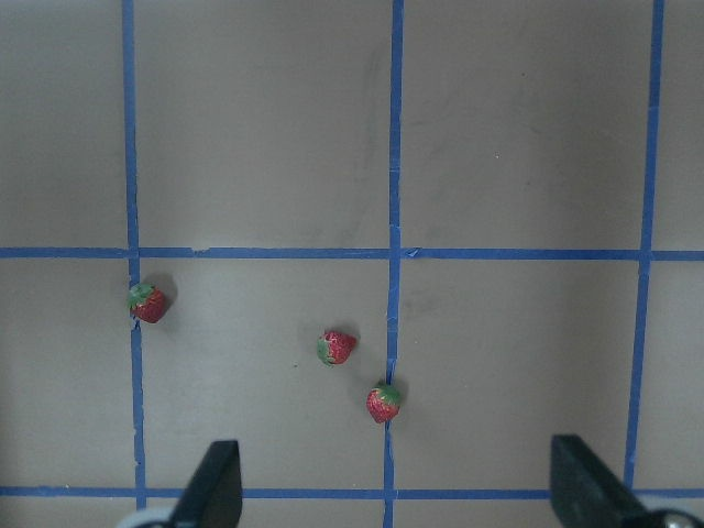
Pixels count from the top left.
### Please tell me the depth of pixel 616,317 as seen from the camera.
19.2 in

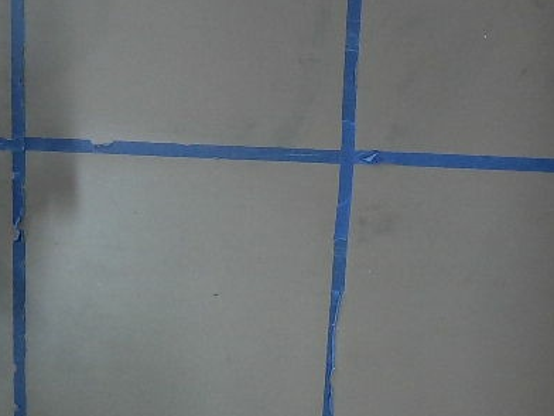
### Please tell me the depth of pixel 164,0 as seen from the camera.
18.6 in

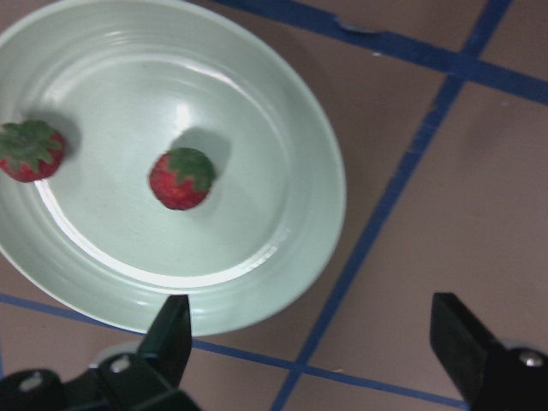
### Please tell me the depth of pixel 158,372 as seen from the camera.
4.3 in

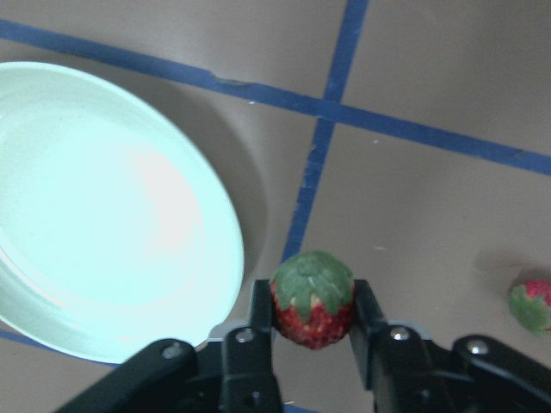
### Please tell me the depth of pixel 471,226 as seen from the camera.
8.9 in

